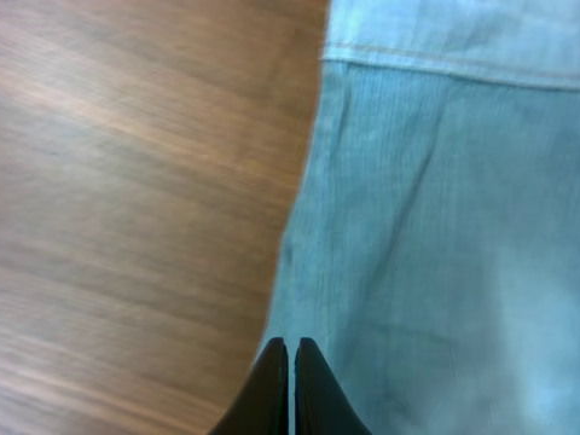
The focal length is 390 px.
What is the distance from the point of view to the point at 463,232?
0.24 m

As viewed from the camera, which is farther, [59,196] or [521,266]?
[521,266]

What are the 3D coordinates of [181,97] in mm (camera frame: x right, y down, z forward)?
(-62, -69, 224)

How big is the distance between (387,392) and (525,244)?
0.12 meters

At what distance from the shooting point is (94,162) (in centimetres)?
21.9

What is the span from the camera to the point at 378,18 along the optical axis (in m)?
0.24

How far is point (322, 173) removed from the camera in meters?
0.23

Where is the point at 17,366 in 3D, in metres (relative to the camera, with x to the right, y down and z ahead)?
(-0.149, 0.081, 0.214)

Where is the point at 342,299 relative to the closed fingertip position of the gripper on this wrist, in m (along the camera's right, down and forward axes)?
(0.031, 0.014, 0.136)

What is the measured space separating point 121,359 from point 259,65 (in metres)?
0.18

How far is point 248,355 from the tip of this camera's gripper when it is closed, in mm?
142

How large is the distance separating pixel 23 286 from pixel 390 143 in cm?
22.3

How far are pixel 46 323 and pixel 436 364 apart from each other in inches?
8.90

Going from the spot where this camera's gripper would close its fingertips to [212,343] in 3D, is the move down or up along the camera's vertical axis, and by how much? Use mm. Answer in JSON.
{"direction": "down", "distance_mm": 38}

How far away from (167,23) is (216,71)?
0.04 metres

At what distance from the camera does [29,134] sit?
21.5cm

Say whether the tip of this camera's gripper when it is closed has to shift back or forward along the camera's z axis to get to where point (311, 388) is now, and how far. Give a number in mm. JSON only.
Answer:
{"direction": "back", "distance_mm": 26}

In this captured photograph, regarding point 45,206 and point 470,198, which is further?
point 470,198

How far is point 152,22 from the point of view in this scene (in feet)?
0.73

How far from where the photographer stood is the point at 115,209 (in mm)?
220

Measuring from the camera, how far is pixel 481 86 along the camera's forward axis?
238 millimetres

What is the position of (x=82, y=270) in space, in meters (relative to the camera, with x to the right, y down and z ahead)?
(-0.115, 0.029, 0.218)

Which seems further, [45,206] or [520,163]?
[520,163]

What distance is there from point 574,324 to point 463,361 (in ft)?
0.25

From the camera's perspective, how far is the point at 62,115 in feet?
0.71
